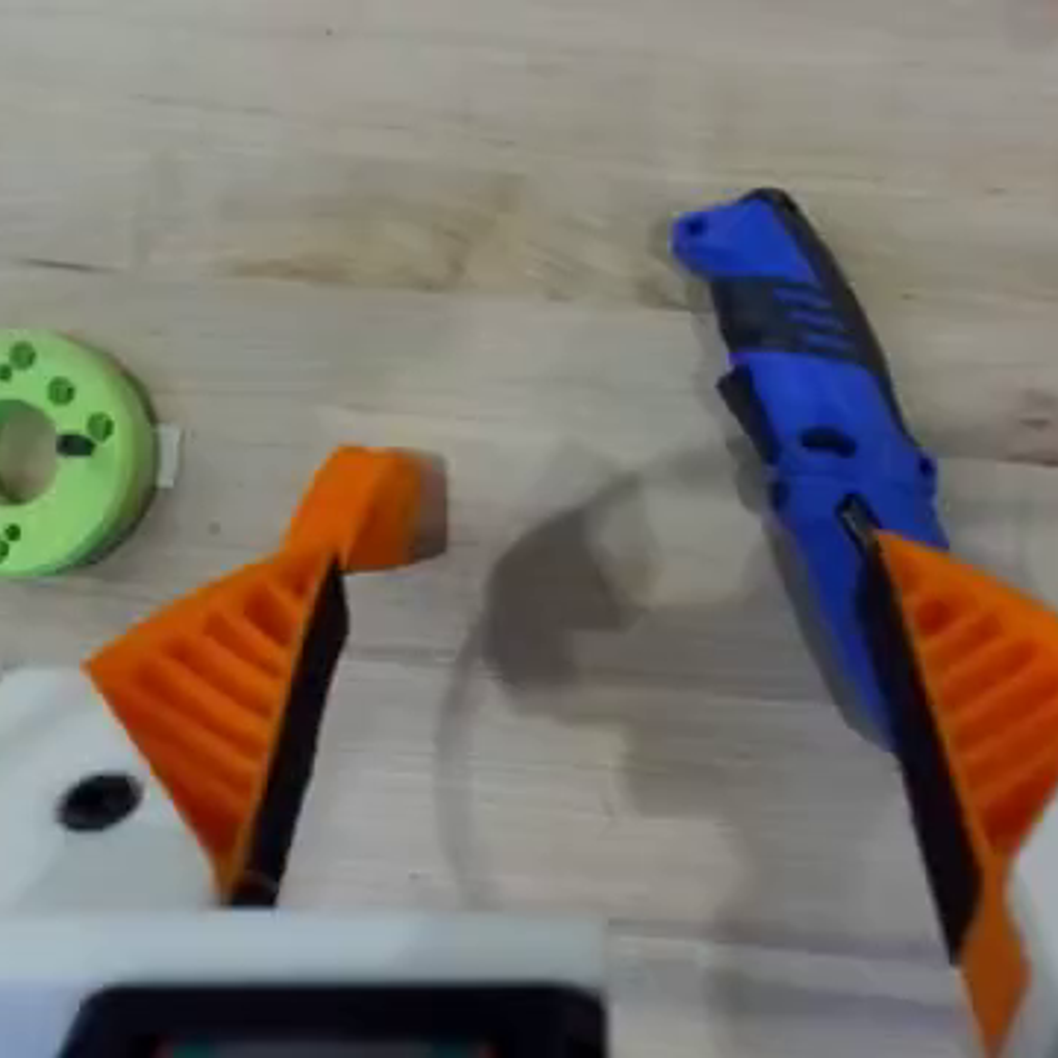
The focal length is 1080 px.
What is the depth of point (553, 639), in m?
0.39
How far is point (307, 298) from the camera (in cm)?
39.8
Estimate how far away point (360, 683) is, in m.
0.39
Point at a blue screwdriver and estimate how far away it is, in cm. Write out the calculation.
Position in the image: (809, 412)
Edges: (767, 485), (912, 435)
Span in the image = √((912 − 767)² + (485 − 435)²) = 153 px
True span ≈ 5.0 cm
Distance = focal length × true span / span in the image = 1080 × 5.0 / 153 = 35.3 cm
